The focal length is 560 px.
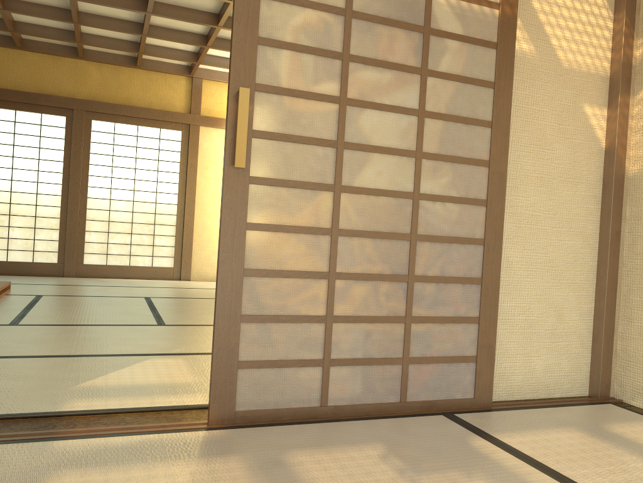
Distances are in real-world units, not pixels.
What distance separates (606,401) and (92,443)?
2.43 metres

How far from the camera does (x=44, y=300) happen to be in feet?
16.8

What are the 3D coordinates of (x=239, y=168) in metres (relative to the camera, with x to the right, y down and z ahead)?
(-0.31, -0.28, 2.12)

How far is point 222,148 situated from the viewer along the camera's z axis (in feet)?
26.7

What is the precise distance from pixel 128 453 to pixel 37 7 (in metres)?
5.72

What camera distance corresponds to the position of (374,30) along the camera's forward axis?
2.34m

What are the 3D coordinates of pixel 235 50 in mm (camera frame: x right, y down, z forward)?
(-329, -726, 2121)

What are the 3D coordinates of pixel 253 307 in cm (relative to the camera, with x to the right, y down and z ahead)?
(-27, 26, 219)

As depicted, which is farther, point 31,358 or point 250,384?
point 31,358

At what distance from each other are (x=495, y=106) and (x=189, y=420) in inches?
75.1

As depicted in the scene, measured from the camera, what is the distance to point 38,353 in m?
3.10

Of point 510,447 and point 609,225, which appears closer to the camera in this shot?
point 510,447

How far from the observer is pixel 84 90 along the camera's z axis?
293 inches

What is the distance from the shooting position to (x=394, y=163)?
7.85ft

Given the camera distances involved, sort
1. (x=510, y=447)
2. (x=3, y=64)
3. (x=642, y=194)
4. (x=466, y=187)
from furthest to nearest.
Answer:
1. (x=3, y=64)
2. (x=642, y=194)
3. (x=466, y=187)
4. (x=510, y=447)

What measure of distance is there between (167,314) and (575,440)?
3.43m

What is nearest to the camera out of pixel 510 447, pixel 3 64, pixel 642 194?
pixel 510 447

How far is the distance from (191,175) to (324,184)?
600cm

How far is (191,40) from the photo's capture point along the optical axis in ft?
21.4

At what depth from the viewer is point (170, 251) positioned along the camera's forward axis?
7.92 meters

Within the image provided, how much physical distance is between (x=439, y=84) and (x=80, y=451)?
2.00 meters

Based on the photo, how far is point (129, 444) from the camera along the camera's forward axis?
1.89 m

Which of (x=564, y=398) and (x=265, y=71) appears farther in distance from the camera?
(x=564, y=398)
